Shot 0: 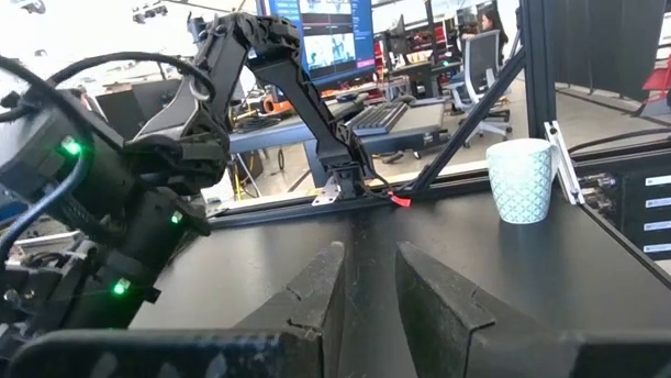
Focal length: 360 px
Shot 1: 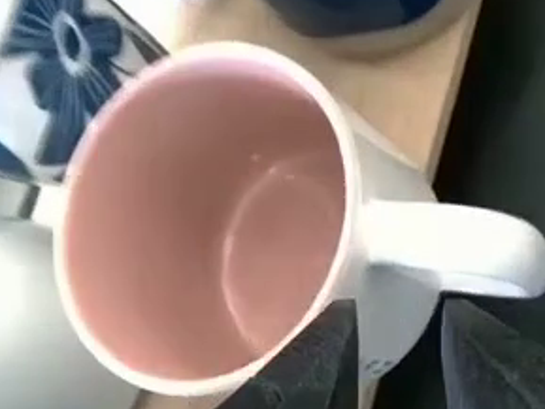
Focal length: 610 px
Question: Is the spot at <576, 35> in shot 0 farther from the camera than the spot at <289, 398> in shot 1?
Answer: Yep

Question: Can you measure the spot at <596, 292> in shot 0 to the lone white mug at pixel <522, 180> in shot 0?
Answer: Approx. 17.3 cm

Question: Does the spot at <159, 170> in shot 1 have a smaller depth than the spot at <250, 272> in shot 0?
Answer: Yep

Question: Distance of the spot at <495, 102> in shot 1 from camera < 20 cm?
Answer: Nope

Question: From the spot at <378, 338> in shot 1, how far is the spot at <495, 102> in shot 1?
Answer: Approx. 14.8 cm

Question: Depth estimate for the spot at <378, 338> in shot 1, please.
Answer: Approx. 16.6 cm

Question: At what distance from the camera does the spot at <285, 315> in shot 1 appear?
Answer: Approx. 20.8 cm

